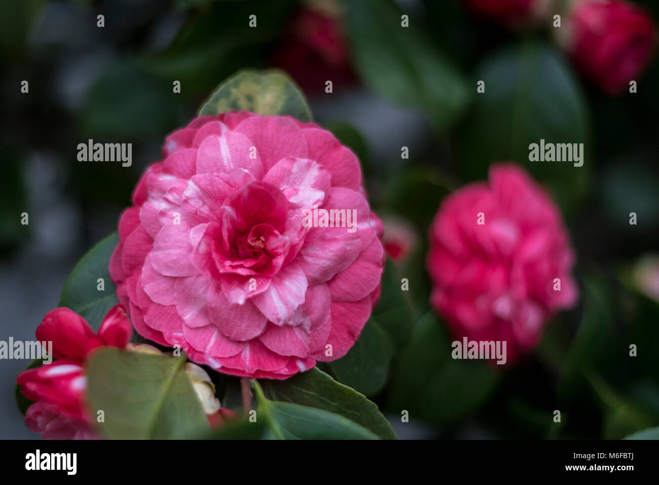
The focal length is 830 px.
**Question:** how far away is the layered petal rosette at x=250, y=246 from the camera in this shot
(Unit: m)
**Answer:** Looks like 0.239 meters.

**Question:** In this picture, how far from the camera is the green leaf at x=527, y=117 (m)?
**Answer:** 0.377 meters.

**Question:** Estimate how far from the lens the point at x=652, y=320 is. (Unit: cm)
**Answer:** About 33.9 centimeters.

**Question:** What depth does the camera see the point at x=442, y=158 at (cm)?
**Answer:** It's about 47.9 centimeters away.

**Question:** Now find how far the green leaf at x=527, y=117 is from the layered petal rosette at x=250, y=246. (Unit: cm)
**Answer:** The distance is about 18.8 centimeters.

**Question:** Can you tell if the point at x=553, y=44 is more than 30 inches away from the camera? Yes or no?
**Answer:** No.

